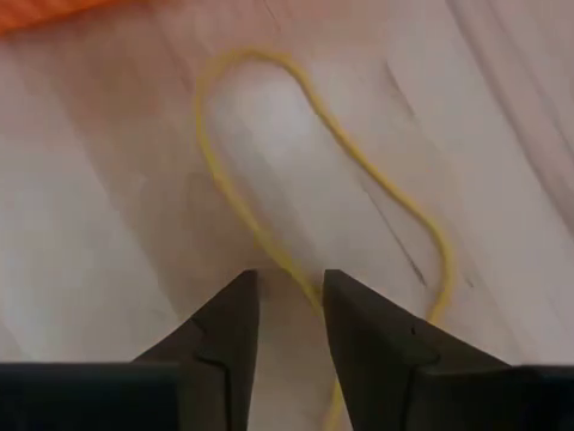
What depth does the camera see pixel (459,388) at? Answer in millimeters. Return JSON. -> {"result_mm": 50}
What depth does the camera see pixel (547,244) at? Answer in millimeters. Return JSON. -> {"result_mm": 124}
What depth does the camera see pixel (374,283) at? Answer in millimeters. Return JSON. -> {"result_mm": 119}
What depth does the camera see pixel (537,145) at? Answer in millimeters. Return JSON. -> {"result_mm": 124}
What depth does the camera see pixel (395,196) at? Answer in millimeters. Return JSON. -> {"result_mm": 119}
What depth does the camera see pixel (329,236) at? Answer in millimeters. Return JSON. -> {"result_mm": 117}
